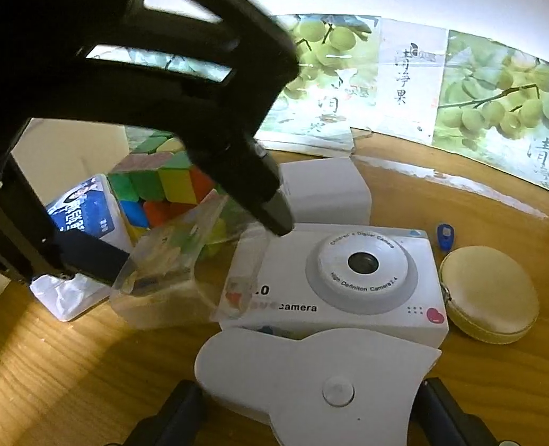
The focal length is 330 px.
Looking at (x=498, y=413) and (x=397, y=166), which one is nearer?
(x=498, y=413)

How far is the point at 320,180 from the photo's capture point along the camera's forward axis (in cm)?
17.1

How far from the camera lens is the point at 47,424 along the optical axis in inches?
4.06

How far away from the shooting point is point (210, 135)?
8.6 cm

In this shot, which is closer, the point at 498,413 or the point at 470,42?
the point at 498,413

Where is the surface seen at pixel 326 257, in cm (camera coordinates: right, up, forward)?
(2.1, -1.4, 13.0)

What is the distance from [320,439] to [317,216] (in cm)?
10.5

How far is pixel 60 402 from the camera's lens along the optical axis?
112 millimetres

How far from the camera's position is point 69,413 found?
4.24 inches

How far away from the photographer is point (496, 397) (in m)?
0.10

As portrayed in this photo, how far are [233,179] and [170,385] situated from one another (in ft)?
0.28

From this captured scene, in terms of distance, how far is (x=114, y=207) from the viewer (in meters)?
0.17

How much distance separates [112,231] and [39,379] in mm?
86

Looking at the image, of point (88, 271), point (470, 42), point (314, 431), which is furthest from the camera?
point (470, 42)

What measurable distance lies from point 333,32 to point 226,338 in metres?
0.28

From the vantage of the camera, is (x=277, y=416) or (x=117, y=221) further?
(x=117, y=221)

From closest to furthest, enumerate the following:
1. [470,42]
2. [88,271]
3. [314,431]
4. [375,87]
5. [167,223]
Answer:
1. [314,431]
2. [88,271]
3. [167,223]
4. [470,42]
5. [375,87]

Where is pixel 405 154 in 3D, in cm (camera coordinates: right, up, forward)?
(10.1, 5.8, 24.4)

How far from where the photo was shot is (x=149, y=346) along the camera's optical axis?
5.21 inches

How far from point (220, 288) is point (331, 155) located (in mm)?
151

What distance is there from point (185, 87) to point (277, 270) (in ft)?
0.27

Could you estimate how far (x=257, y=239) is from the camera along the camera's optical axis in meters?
0.15

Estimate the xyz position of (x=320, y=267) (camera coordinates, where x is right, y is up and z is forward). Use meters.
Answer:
(0.018, -0.017, 0.127)
